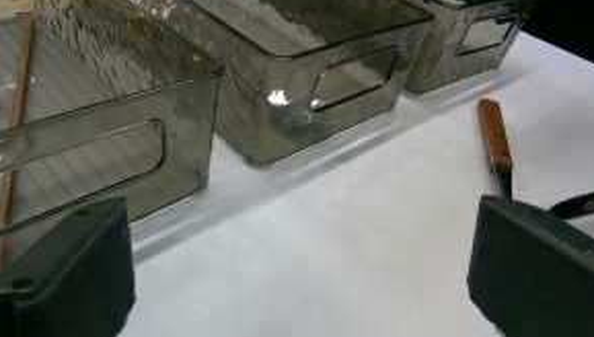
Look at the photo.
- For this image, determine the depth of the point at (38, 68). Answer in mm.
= 309
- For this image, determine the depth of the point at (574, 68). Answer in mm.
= 515
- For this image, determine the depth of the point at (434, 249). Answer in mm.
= 257
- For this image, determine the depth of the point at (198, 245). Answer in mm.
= 224
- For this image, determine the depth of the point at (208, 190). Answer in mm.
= 256
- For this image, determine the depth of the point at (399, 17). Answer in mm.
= 339
